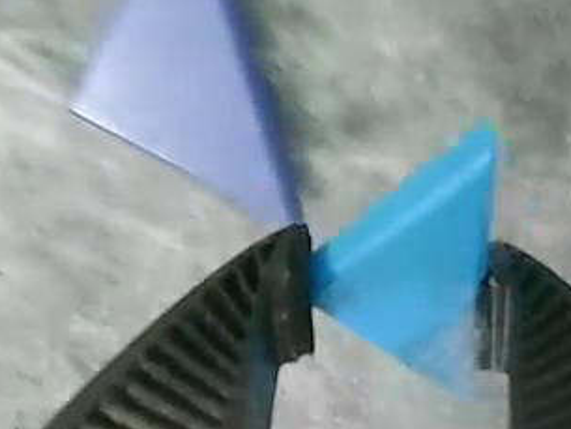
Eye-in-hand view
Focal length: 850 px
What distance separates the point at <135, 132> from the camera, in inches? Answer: 6.2 in
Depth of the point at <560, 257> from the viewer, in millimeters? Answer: 170 mm
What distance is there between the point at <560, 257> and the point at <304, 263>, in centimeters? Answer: 7.1 cm
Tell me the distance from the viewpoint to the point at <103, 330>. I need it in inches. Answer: 7.8 in
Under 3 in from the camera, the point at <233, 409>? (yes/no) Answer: no
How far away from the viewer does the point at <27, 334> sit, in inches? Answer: 8.0 in
